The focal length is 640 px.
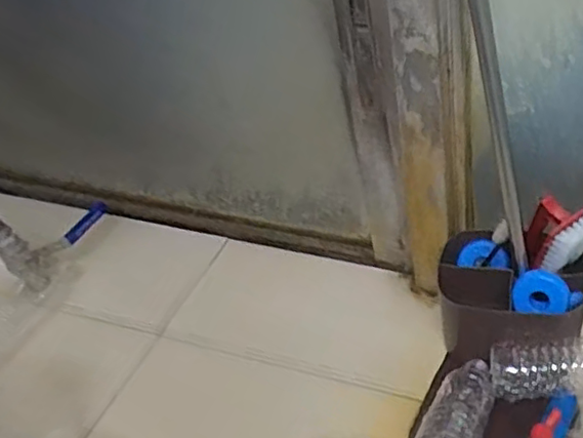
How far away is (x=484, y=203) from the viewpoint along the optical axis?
2.234ft

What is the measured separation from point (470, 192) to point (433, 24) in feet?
0.705

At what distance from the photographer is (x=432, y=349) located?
73.4 centimetres

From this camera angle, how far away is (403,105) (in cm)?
58.9

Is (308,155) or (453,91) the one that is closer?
(453,91)

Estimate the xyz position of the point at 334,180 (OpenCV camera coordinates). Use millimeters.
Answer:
(54, -47, 770)

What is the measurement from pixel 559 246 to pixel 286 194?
0.366m

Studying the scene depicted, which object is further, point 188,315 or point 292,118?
point 188,315

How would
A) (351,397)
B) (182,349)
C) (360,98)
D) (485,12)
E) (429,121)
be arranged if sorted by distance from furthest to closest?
(182,349)
(351,397)
(360,98)
(429,121)
(485,12)

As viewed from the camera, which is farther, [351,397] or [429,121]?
[351,397]

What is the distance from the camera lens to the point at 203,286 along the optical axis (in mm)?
853

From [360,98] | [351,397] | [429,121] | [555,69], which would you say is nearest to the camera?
[555,69]

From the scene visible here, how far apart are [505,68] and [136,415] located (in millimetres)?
534

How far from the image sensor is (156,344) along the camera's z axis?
804 mm

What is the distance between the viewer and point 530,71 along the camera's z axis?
0.546 m

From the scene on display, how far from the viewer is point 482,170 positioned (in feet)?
2.151

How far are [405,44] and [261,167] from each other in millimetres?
319

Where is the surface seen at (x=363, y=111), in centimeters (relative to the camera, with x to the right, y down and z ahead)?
(7.6, -11.2, 66.2)

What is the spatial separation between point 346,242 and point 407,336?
0.486ft

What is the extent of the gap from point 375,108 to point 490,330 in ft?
0.887

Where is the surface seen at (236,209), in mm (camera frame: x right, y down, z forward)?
(-68, -14, 902)

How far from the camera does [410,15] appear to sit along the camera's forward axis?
1.718 ft

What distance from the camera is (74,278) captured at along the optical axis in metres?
0.894
